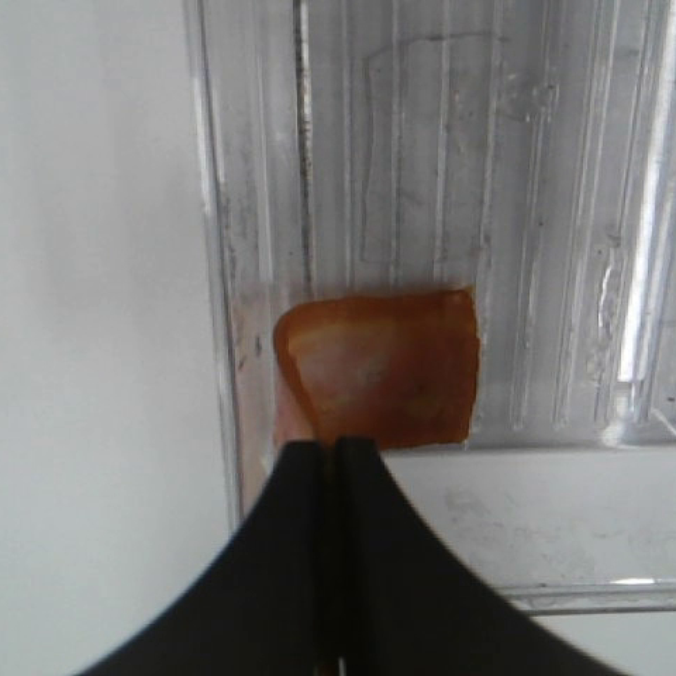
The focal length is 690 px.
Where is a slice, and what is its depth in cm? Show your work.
Location: (382, 369)
Opposite edges: (282, 379), (476, 365)
Apparent size = sqrt((476 - 282)^2 + (379 - 365)^2) = 195 px
Physical size: about 4.9 cm
Depth = focal length * physical size / apparent size = 690 * 4.9 / 195 = 17.3 cm
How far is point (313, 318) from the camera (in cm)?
17.0
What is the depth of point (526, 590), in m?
0.209
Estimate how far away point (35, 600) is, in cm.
20.4
